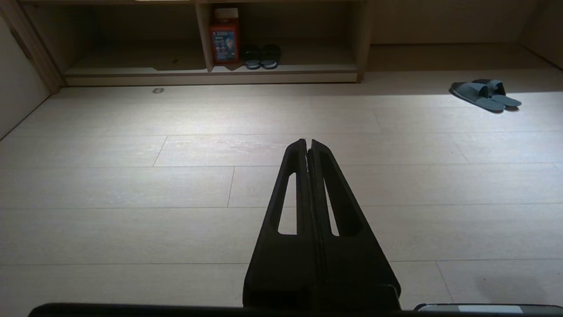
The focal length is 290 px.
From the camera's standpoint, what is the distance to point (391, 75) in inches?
63.65

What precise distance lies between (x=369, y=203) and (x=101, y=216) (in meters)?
0.878

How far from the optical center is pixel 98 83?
154.9 cm

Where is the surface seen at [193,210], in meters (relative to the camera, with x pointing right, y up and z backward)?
(-0.291, -0.162, -0.937)

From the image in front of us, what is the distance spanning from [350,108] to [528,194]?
29.64 inches

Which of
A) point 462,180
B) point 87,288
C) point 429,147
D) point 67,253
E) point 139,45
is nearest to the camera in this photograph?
point 87,288

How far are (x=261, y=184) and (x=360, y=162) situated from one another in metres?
0.391

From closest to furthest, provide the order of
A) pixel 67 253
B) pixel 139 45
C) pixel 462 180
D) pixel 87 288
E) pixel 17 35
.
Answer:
pixel 87 288 < pixel 67 253 < pixel 462 180 < pixel 17 35 < pixel 139 45

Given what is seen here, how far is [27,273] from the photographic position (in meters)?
0.778

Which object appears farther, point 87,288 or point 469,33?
point 469,33

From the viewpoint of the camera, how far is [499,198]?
0.959 m

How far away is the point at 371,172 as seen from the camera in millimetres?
1059

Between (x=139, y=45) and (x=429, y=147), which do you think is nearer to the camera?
(x=429, y=147)

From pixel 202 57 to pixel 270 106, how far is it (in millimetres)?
574

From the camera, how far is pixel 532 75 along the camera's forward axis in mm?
1591

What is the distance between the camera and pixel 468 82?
1.554 metres

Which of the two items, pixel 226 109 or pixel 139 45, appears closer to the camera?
pixel 226 109

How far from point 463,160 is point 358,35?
2.674 feet

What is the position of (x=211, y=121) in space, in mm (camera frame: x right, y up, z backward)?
(-323, 180, -1308)

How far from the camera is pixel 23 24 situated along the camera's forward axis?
4.309ft

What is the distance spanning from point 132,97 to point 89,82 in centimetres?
30.1

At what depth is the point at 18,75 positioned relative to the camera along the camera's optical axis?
4.317 feet

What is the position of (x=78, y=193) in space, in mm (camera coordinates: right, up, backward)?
(-715, -117, -993)
